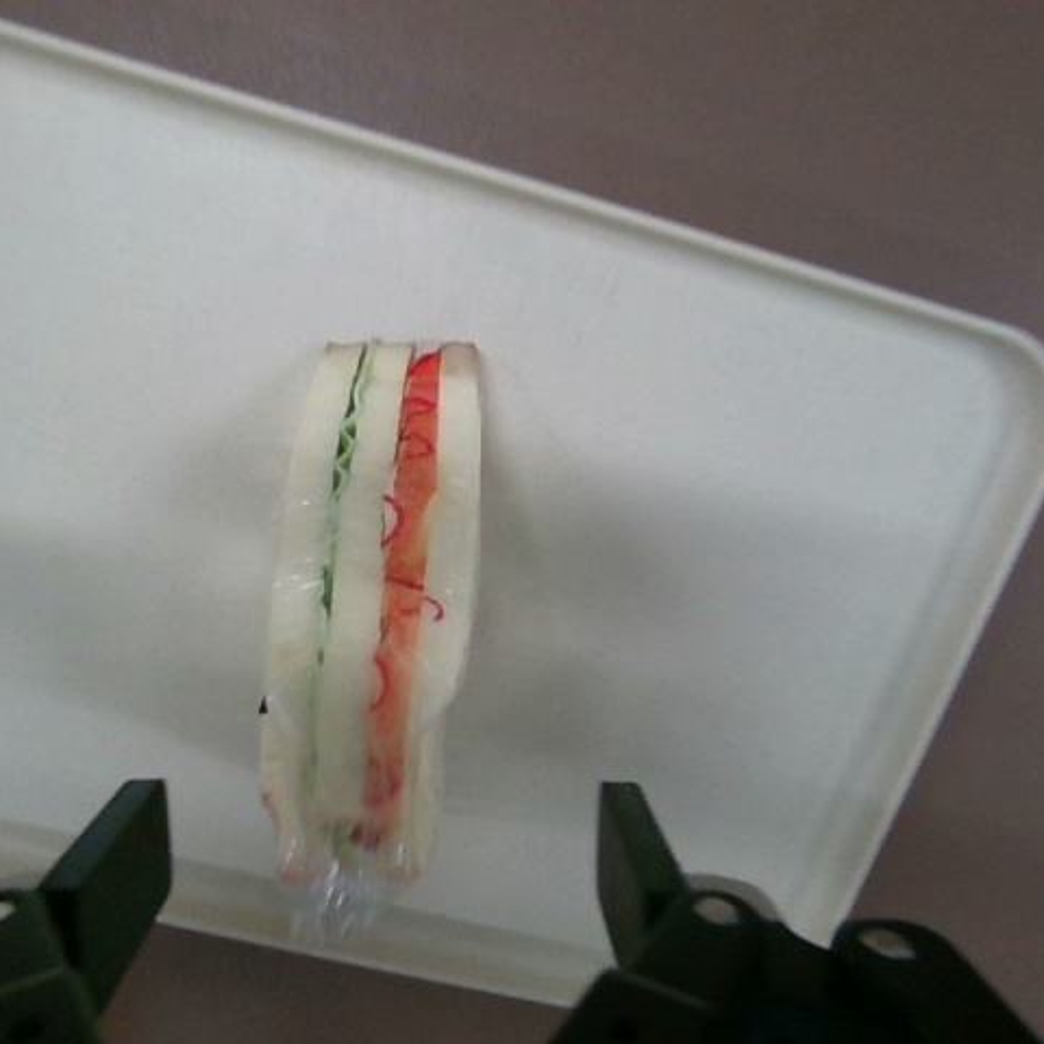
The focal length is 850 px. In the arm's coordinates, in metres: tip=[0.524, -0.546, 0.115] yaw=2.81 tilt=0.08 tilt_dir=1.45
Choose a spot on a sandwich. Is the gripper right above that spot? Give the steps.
Sandwich: at (370, 623)
Going straight down, the gripper lands at: (396, 725)
Error right in the image: about -0.005 m
Error up in the image: about 0.025 m
Image right, in the arm's axes = (cos(yaw), sin(yaw)) = (cos(2.81), sin(2.81)) = (-0.946, 0.326)
Image up, in the arm's axes = (-sin(yaw), cos(yaw)) = (-0.326, -0.946)
Move = error right * image right + error up * image up = -0.005 * (-0.946, 0.326) + 0.025 * (-0.326, -0.946) = (-0.003, -0.025) m
New position = tip + move = (0.524, -0.546) + (-0.003, -0.025) = (0.521, -0.571) m
Distance to move = sqrt((-0.003)^2 + (-0.025)^2) = 0.025 m
Lined up (within 0.02 m)? 0.025 >= 0.02, so no
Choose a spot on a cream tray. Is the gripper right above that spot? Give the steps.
Cream tray: at (14, 390)
Going straight down, the gripper lands at: (396, 725)
Error right in the image: about -0.116 m
Error up in the image: about 0.072 m
Image right, in the arm's axes = (cos(yaw), sin(yaw)) = (cos(2.81), sin(2.81)) = (-0.946, 0.326)
Image up, in the arm's axes = (-sin(yaw), cos(yaw)) = (-0.326, -0.946)
Move = error right * image right + error up * image up = -0.116 * (-0.946, 0.326) + 0.072 * (-0.326, -0.946) = (0.086, -0.106) m
New position = tip + move = (0.524, -0.546) + (0.086, -0.106) = (0.610, -0.652) m
Distance to move = sqrt(0.086^2 + (-0.106)^2) = 0.136 m
Lined up (within 0.02 m)? 0.136 >= 0.02, so no
